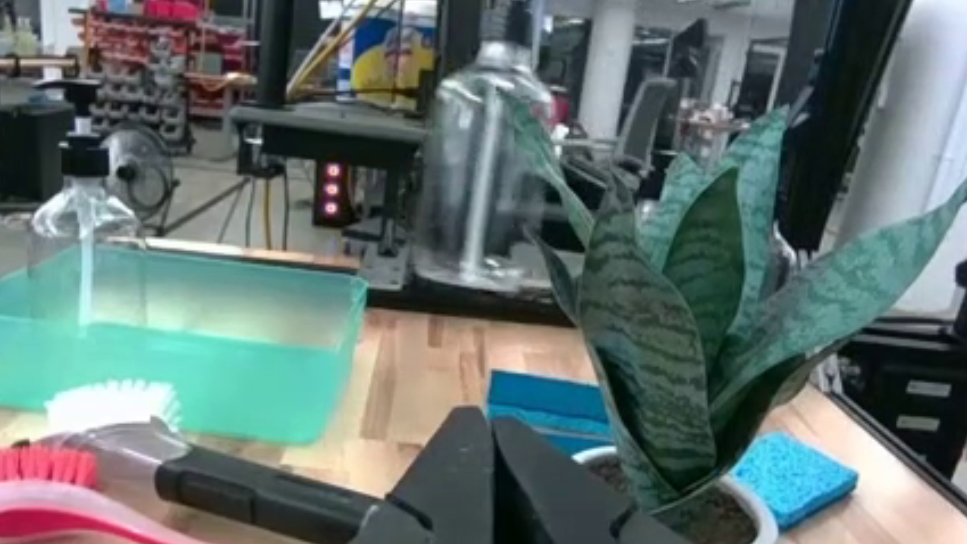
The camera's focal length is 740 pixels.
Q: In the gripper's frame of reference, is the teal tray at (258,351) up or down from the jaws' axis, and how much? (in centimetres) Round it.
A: down 12 cm
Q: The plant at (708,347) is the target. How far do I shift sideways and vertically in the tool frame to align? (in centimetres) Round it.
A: right 10 cm, down 6 cm
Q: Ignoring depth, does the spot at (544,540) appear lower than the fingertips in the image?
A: yes
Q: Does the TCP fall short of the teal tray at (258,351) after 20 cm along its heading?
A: yes
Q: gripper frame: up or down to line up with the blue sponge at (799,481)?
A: down
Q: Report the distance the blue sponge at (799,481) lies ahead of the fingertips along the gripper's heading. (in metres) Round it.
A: 0.32 m
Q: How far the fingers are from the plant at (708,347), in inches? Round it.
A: 9 in
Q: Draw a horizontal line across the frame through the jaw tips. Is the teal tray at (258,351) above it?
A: yes
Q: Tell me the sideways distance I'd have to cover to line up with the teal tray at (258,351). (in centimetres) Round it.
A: left 12 cm
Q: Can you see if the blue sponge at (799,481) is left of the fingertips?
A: no
